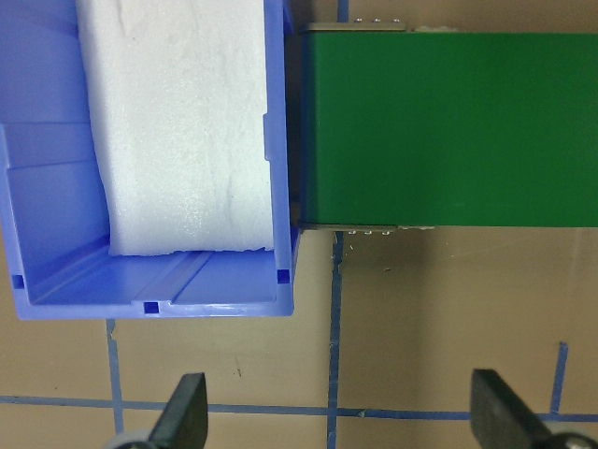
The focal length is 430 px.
the surface at (475, 190) camera range (meters): 0.350
the surface at (452, 231) depth from viewpoint (meters): 0.431
greater camera distance (the surface at (511, 428), the surface at (213, 55)): surface at (213, 55)
the surface at (416, 135) distance to camera (meters): 0.344
the surface at (41, 302) depth from viewpoint (meters): 0.318
